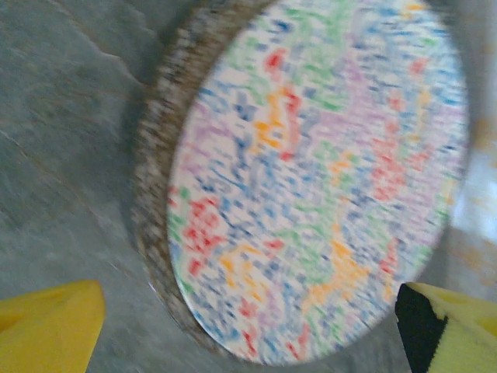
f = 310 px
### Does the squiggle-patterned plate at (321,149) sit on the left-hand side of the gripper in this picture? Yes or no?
No

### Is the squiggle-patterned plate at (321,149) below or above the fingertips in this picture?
The squiggle-patterned plate at (321,149) appears above the fingertips in the picture.

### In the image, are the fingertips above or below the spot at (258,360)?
In the image, the fingertips are above the spot at (258,360).

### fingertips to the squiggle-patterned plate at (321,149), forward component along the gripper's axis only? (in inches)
I'd say 4.4 in.

